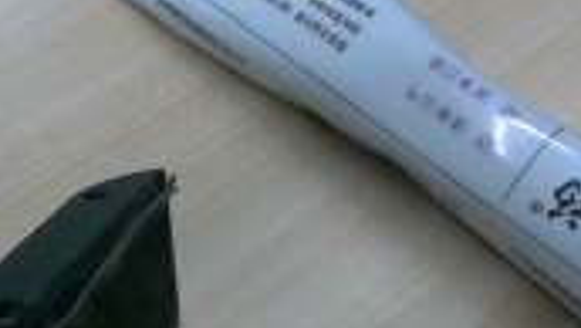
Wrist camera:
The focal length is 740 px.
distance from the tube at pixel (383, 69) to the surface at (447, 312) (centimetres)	4.8
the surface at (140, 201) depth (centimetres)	9.2
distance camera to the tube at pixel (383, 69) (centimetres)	13.9
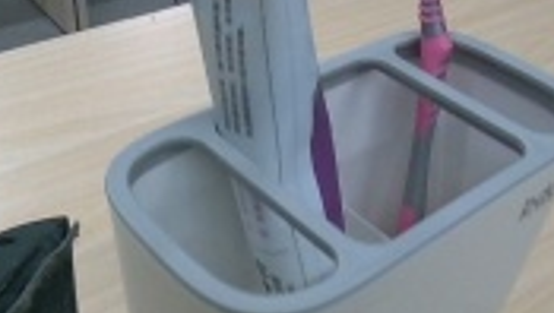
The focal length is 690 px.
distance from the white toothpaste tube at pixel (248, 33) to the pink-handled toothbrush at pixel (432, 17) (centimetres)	9.5
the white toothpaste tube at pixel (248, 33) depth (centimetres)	17.1
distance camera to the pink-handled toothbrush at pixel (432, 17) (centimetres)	24.2
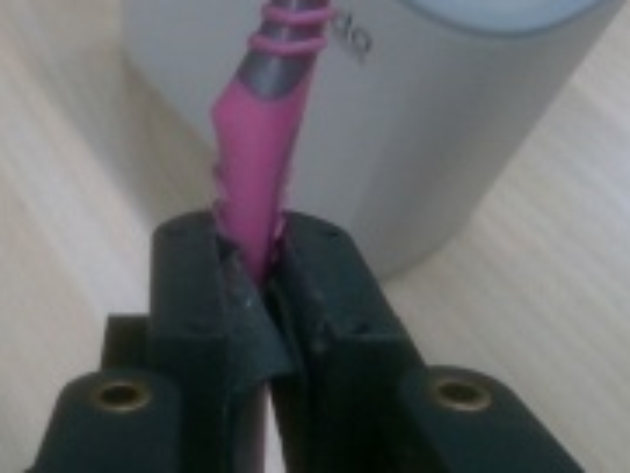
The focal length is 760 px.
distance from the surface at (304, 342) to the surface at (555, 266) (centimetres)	21.3
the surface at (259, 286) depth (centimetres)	9.9
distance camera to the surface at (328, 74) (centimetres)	19.7
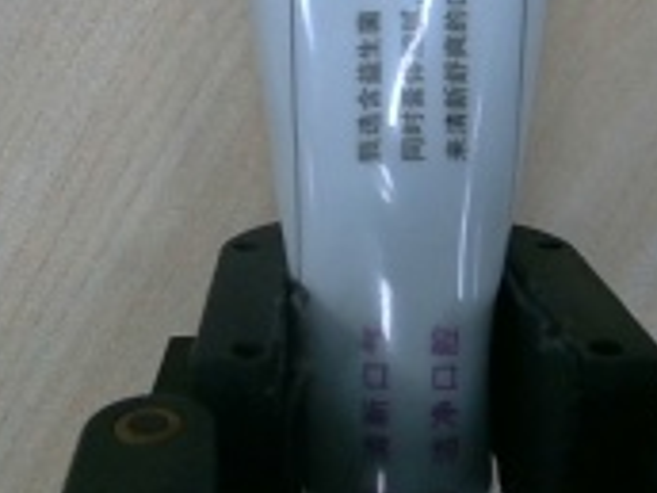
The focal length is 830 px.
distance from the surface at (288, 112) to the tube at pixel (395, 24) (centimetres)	1.3
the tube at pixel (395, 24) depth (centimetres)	7.5
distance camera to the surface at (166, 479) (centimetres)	6.2
